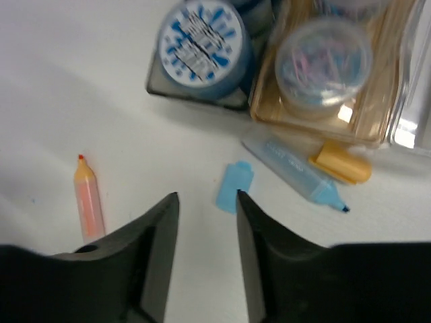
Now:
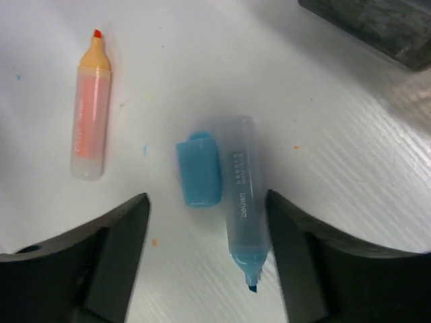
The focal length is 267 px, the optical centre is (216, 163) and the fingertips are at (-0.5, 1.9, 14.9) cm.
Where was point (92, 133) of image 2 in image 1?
[93, 217]
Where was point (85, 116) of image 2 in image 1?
[86, 208]
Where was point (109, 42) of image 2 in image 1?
[89, 159]
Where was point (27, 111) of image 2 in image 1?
[43, 222]
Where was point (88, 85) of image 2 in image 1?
[83, 189]
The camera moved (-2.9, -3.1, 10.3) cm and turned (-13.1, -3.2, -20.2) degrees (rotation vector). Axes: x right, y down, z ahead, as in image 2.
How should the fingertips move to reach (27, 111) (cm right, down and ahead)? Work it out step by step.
In image 1: (43, 222)
Lens distortion: small
Without the rotation = (43, 222) rotated by (13.1, 3.2, 20.2) degrees = (64, 102)
Disparity in x = 64 - 27 = 37 px
Pixels from centre = 64 - 216 = -152 px
Depth = (focal length × move right - pixels from centre × move ahead) / disparity = (267 × (-2.9) - (-152) × 10.3) / 37 = (-774.3 - (-1565.6)) / 37 = 791.3 / 37 = 21.4 cm
Right of the camera ≈ -15.4 cm
Down from the camera ≈ -4.3 cm
Offset = (right, down, depth) - fingertips = (-15.4, -4.3, 21.4) - (-0.5, 1.9, 14.9) = (-14.9, -6.2, 6.5) cm
Is that point where the fingertips would close? no
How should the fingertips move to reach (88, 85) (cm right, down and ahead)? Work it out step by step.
In image 1: (83, 189)
Lens distortion: small
Without the rotation = (83, 189) rotated by (13.1, 3.2, 20.2) degrees = (108, 84)
Disparity in x = 108 - 88 = 20 px
Pixels from centre = 108 - 216 = -108 px
Depth = (focal length × move right - pixels from centre × move ahead) / disparity = (267 × (-2.9) - (-108) × 10.3) / 20 = (-774.3 - (-1112.4)) / 20 = 338.1 / 20 = 16.9 cm
Right of the camera ≈ -8.2 cm
Down from the camera ≈ -5.0 cm
Offset = (right, down, depth) - fingertips = (-8.2, -5.0, 16.9) - (-0.5, 1.9, 14.9) = (-7.7, -6.9, 2.0) cm
Is that point where the fingertips would close? no
